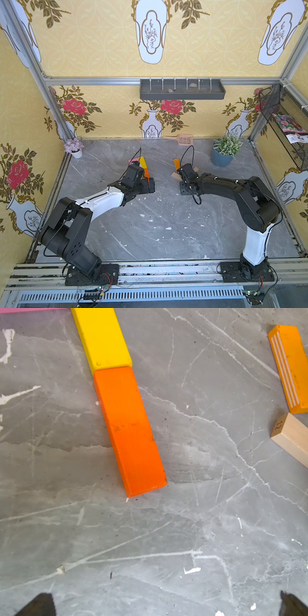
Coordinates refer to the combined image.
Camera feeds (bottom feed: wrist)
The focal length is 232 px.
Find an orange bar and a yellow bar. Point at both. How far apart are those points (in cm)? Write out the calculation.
Orange bar: at (129, 429), depth: about 16.6 cm
Yellow bar: at (99, 321), depth: about 17.5 cm
Difference in the image plane: about 8.2 cm
Depth difference = 17.5 - 16.6 = 0.9 cm
Straight-line distance = sqrt(difference in the image plane^2 + depth difference^2) = sqrt(8.2^2 + 0.9^2) = 8.2 cm
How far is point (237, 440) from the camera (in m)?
0.21
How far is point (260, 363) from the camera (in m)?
0.24
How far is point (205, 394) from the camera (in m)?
0.21
